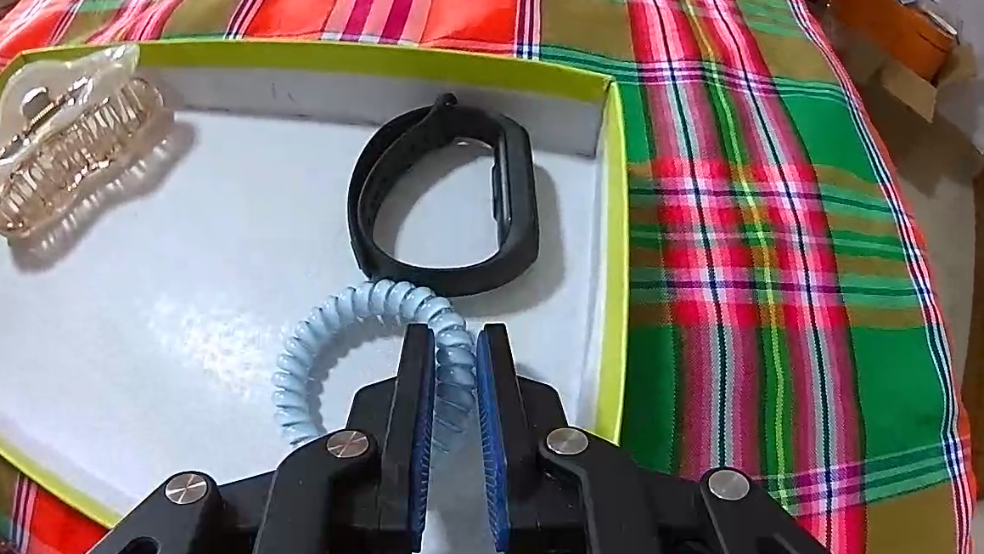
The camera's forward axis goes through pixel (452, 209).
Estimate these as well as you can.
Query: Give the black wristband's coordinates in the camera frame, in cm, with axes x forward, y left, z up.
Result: [16.2, 1.0, 2.4]
